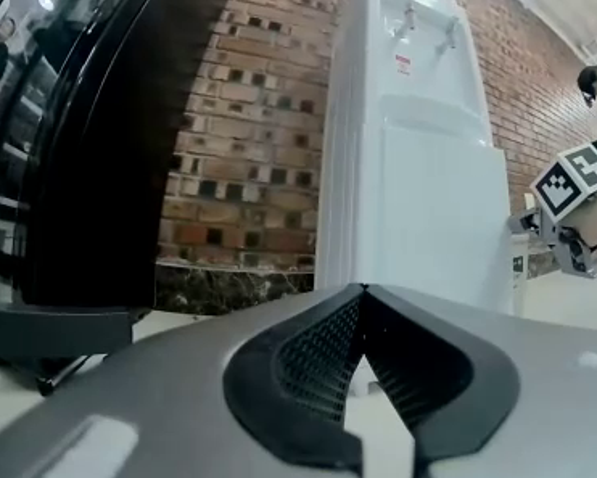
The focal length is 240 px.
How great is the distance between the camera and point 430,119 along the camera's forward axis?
313 mm

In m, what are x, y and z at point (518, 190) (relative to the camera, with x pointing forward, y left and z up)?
(0.860, -1.059, 0.177)

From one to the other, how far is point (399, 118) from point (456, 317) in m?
0.33

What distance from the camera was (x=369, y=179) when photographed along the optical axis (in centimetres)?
31.3

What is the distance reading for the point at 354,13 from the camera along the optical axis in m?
0.37

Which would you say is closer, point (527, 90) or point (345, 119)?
point (345, 119)

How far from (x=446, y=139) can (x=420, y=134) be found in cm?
5.4

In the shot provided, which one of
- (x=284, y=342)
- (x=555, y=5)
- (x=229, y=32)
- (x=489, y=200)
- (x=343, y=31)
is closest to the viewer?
(x=284, y=342)

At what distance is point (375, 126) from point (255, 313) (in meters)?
0.31

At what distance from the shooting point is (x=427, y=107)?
302mm

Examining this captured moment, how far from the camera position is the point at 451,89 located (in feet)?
1.20

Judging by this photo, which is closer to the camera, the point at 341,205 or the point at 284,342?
the point at 284,342

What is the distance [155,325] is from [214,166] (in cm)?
41.8

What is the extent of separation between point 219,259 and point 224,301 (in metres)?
0.11

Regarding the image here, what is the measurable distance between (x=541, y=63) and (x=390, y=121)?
6.908 ft

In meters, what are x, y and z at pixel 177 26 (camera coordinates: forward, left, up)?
(0.388, 0.292, 0.423)

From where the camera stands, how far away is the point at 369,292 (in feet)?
0.35

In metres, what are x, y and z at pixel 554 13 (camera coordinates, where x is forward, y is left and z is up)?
(0.895, -2.666, 2.289)

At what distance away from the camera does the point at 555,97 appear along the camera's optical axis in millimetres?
949

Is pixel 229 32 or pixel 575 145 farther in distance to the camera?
pixel 575 145

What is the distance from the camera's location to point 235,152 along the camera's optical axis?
66.1cm

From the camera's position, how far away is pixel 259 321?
0.09m

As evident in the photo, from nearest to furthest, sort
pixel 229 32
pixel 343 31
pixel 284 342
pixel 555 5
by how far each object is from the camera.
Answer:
pixel 284 342
pixel 343 31
pixel 229 32
pixel 555 5
